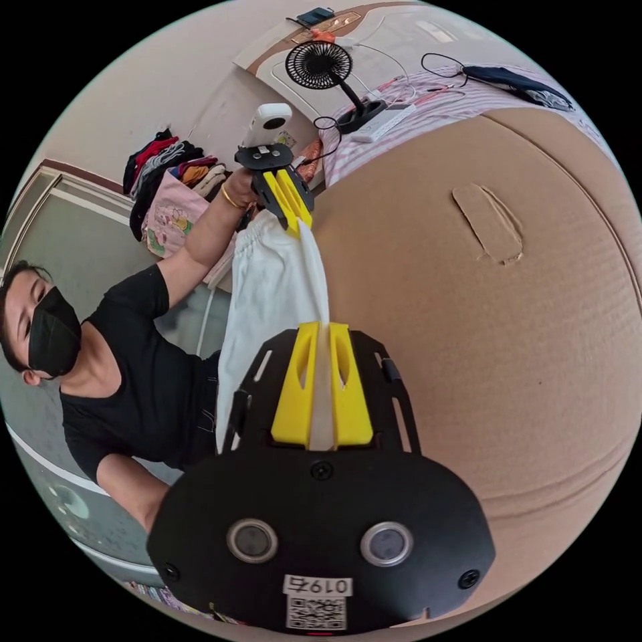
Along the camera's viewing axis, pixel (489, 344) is 0.151 meters out.
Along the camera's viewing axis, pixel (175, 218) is 0.880 meters out.
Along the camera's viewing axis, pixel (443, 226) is 0.214 meters out.
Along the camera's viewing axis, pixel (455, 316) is 0.183 meters out.
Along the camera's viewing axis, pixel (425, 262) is 0.222 meters out.
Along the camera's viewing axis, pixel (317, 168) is 0.655 meters out.
